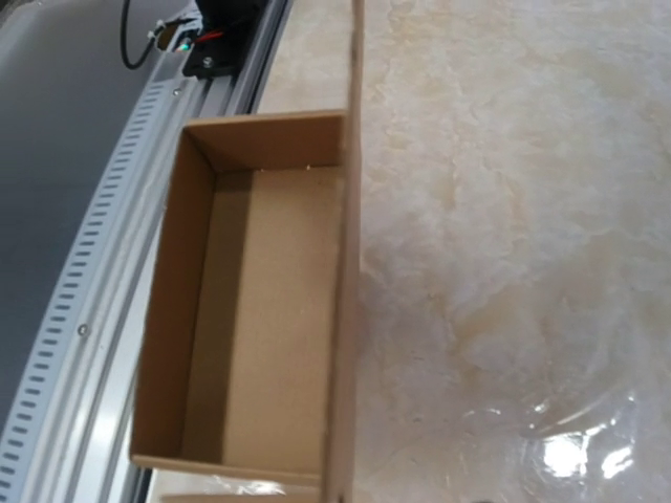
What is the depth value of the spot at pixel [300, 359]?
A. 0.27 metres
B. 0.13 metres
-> A
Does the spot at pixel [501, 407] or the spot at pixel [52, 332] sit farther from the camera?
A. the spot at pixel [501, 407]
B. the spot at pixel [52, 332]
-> B
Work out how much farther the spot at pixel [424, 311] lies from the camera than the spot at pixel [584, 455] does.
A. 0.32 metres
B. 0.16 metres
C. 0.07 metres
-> C
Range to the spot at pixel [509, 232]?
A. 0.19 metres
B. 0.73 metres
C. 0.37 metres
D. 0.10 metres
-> C
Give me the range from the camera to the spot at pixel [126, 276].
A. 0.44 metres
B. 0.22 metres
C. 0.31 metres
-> A
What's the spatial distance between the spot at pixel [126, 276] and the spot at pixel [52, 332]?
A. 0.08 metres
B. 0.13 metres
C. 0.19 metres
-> A
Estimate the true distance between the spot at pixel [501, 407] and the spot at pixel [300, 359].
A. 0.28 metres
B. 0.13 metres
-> B
